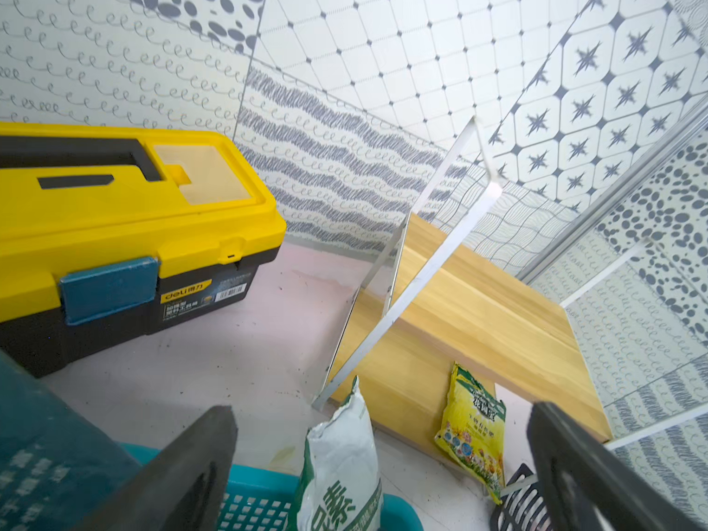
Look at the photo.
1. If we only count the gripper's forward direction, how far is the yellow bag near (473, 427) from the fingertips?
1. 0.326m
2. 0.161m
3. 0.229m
3
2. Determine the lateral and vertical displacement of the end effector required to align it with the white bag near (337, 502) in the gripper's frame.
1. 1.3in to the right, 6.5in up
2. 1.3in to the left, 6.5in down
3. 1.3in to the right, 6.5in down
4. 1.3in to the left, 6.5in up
2
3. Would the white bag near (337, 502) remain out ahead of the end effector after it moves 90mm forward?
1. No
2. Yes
1
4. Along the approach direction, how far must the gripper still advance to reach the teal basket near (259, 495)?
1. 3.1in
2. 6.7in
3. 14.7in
1
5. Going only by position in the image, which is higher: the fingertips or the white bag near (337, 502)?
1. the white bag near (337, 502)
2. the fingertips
2
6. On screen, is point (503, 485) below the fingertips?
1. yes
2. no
1
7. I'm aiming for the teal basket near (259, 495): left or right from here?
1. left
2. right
1
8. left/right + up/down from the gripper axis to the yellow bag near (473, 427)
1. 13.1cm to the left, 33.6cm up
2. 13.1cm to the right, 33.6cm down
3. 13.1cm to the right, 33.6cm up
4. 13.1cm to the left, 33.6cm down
2
